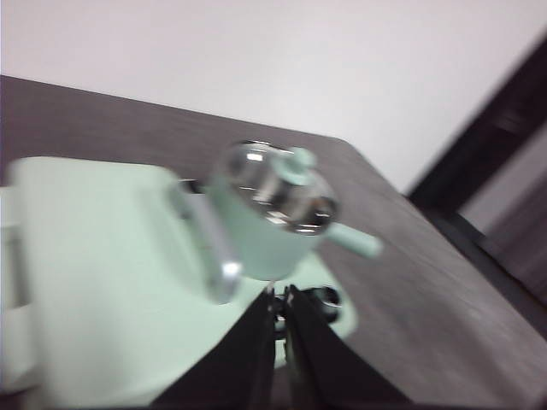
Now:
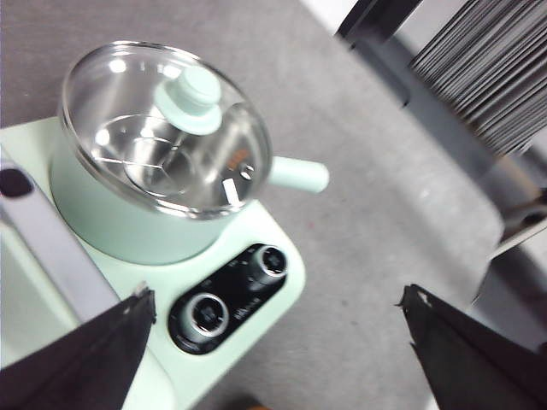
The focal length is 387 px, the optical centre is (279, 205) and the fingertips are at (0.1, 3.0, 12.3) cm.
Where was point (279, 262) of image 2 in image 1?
[334, 298]
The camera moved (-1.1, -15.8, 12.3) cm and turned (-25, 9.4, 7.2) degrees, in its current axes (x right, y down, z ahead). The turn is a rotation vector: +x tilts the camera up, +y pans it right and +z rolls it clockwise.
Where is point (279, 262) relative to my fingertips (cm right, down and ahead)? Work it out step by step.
In image 1: (334, 298)
Lens distortion: small
Without the rotation = (334, 298) rotated by (25, -9.4, -7.2) degrees = (270, 123)
Parallax in y = 123 - 262 = -139 px
Pixels from centre = 123 - 205 = -82 px
Depth = (focal length × move down - pixels from centre × move ahead) / parallax = (387 × (-15.8) - (-82) × 12.3) / (-139) = (-6114.6 - (-1008.6)) / (-139) = -5106 / (-139) = 36.7 cm
Right of the camera = (x - centre x) × depth / focal length = (279 - 279) × 36.7 / 387 = 0.0 cm
Down from the camera = (y - centre y) × depth / focal length = (262 - 205) × 36.7 / 387 = 5.4 cm
From the fingertips = (right, down, depth) - fingertips = (0.0, 5.4, 36.7) - (0.1, 3.0, 12.3) = (-0.1, 2.4, 24.4) cm
Is that point where the fingertips would close? no
